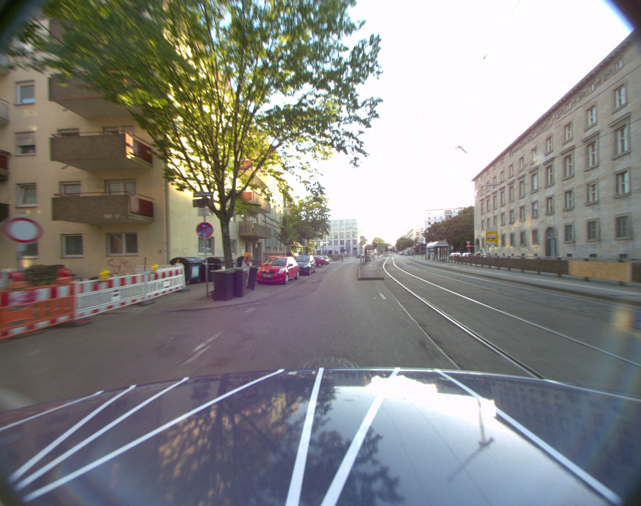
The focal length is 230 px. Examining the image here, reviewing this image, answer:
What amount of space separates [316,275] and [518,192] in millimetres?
41690

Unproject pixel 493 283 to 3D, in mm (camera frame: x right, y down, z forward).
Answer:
(8905, 1441, 11663)

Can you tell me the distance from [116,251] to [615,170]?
4162 cm

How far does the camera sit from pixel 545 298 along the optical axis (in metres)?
7.81

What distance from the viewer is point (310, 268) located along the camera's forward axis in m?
17.8

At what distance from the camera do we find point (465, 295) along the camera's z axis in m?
8.31

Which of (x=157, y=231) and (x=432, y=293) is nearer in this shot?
(x=432, y=293)

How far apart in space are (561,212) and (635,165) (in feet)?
31.4

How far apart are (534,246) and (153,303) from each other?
47.3 metres

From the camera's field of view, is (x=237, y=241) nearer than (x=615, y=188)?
Yes

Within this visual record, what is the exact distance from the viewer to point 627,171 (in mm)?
20804

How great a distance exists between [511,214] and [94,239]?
55587 millimetres

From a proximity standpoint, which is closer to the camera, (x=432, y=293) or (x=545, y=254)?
(x=432, y=293)

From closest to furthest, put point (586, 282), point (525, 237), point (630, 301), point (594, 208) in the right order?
point (630, 301)
point (586, 282)
point (594, 208)
point (525, 237)

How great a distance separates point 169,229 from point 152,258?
1.71 meters

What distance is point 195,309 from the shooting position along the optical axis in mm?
7137

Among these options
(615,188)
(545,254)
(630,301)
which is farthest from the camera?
(545,254)

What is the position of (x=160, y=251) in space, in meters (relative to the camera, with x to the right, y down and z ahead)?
(-8.27, -0.22, 11.52)

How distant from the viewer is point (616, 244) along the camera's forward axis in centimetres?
2208

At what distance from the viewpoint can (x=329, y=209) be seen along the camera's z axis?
34326 mm

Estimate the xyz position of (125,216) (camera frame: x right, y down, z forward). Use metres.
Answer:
(-8.78, -1.76, 10.06)

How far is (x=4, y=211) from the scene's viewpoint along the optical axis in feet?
38.9

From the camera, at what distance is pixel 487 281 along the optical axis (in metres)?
12.4
